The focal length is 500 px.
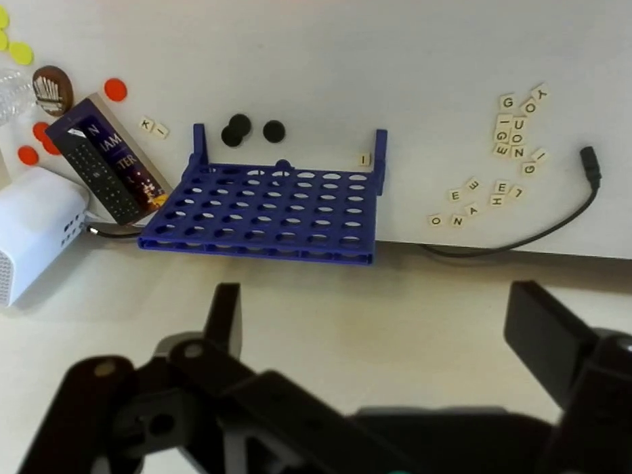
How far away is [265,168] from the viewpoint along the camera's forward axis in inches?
28.22

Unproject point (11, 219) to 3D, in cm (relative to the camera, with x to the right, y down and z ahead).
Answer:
(-42.8, -2.4, 67.3)

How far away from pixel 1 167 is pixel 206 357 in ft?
3.912

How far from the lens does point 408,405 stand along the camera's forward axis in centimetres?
58.9

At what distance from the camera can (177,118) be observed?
28.51 inches

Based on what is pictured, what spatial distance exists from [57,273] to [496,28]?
2.383 feet

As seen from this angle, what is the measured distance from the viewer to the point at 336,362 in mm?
638

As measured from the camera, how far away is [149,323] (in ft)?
2.260

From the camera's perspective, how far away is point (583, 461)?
76 millimetres

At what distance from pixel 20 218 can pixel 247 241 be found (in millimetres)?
373

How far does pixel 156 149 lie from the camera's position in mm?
756

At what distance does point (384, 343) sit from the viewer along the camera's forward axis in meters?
0.669

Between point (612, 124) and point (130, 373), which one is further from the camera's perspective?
point (612, 124)

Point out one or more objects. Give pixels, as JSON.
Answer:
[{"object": "cable", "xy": [591, 164]}]

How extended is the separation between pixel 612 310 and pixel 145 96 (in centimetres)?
74.2

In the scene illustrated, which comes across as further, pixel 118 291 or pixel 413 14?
pixel 118 291

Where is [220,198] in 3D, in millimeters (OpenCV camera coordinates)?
(-123, -50, 630)

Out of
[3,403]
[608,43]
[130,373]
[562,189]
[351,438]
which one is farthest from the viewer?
[562,189]
